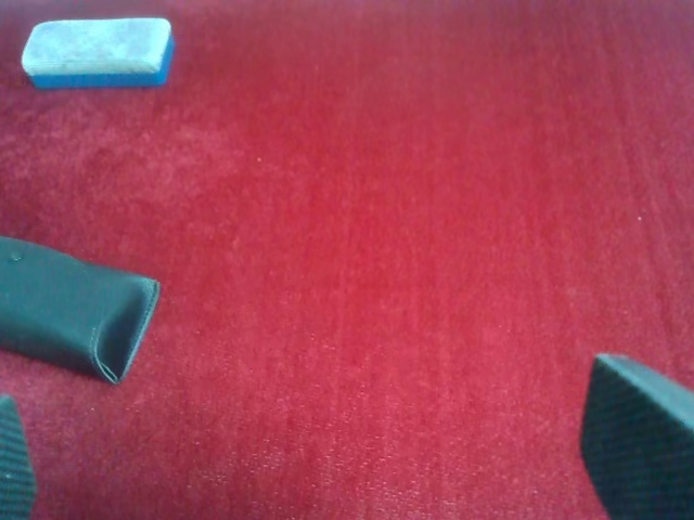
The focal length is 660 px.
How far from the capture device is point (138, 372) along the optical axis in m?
0.397

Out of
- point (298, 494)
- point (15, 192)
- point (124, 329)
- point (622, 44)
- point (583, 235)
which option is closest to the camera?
point (298, 494)

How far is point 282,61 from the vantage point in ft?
1.772

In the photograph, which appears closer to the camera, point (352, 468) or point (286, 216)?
point (352, 468)

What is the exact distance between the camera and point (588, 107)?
0.492 m

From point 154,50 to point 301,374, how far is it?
30.2 centimetres

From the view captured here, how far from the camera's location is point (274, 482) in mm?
357

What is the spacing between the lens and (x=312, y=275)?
426mm

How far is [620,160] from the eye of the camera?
1.517ft

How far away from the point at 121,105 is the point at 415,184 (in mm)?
242

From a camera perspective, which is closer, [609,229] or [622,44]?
[609,229]

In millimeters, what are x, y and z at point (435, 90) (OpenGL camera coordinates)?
(63, 141, -511)

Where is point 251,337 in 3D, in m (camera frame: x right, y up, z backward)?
(-0.062, -0.039, -0.405)

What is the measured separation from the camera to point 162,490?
35.8 cm

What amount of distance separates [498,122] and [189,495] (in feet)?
1.074

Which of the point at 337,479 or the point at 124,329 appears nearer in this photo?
the point at 337,479

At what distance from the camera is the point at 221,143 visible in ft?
1.622

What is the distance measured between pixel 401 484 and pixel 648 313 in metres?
0.179

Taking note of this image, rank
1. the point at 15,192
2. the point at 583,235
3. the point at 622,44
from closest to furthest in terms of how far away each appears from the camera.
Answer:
the point at 583,235, the point at 15,192, the point at 622,44

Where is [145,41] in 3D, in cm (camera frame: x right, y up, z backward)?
(-16.5, 18.5, -53.4)

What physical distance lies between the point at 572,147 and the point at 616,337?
0.150 meters

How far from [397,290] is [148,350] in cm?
15.6

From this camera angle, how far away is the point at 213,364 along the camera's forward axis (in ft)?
1.301
